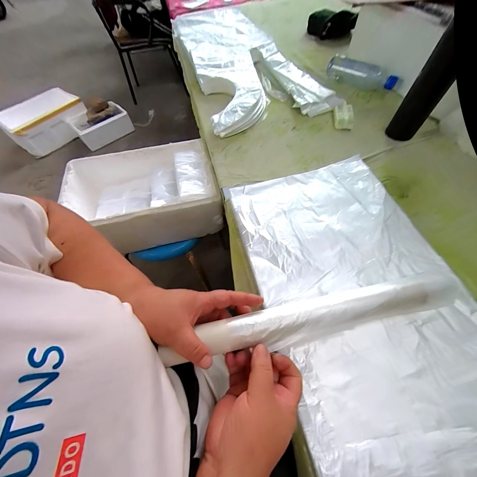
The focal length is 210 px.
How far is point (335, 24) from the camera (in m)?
0.821
